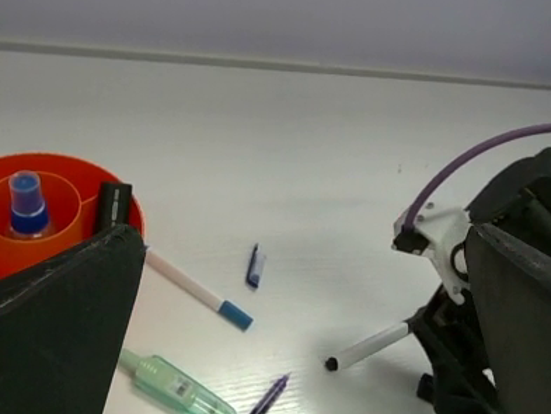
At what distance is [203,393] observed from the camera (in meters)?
0.437

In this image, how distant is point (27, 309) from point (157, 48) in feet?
2.290

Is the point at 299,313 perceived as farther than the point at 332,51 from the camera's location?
No

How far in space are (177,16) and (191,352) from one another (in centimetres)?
44.9

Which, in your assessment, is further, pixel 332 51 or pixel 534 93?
pixel 534 93

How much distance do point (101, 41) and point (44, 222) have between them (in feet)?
1.390

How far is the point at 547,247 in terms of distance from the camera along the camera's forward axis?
31.2cm

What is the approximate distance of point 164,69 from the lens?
69.6cm

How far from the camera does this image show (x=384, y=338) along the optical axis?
0.510m

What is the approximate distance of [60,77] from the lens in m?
0.642

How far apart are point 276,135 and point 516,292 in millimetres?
565

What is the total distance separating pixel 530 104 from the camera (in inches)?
33.96

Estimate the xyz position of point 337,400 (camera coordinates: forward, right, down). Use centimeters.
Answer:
(46.7, 5.3, 16.2)

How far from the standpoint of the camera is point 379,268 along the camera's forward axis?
56.7cm

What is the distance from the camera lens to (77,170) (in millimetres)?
449

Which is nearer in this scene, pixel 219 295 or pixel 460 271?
pixel 460 271

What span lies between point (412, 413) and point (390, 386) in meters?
0.029

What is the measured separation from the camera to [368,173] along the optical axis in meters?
0.660

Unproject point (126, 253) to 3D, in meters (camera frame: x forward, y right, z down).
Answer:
(0.145, -0.038, 0.012)

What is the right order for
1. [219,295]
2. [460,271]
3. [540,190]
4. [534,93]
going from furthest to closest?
[534,93]
[219,295]
[460,271]
[540,190]

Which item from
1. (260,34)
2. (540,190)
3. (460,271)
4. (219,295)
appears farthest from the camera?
(260,34)

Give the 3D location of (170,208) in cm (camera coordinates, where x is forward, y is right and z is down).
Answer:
(55.7, -10.3, 0.1)

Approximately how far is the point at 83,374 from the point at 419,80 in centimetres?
78.6
